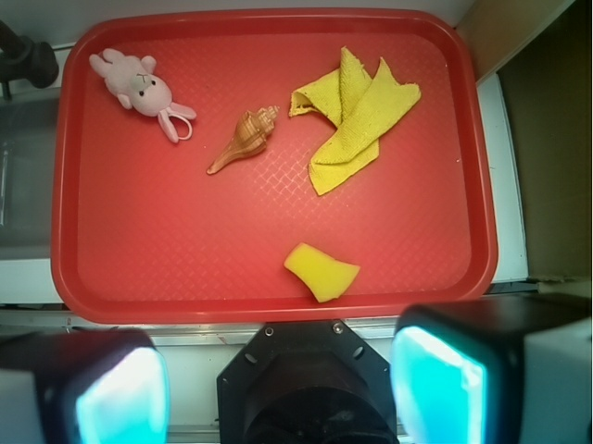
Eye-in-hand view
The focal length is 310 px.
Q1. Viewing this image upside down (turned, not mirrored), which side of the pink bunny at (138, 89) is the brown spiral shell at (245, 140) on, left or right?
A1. left

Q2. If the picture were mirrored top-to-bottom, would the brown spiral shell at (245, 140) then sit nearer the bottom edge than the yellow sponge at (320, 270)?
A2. yes

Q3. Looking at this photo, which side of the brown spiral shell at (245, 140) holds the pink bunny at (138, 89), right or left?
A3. left

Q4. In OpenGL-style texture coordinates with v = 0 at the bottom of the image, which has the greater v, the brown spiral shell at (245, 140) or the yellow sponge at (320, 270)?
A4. the brown spiral shell

